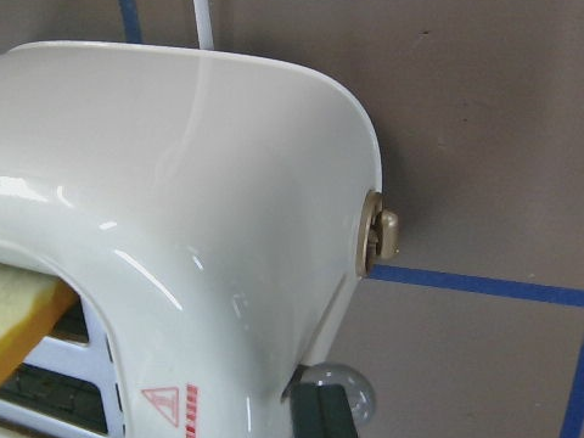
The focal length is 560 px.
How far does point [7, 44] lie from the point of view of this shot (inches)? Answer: Roughly 12.9 inches from the viewpoint.
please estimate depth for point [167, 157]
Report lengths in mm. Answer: I'd say 173 millimetres.
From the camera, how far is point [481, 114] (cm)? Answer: 25.7 centimetres or so.
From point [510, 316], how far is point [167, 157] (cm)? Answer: Looks like 21.2 centimetres.
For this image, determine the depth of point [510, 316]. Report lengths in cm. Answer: Point [510, 316] sits about 30.0 centimetres away.
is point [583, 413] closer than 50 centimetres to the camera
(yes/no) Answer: Yes.
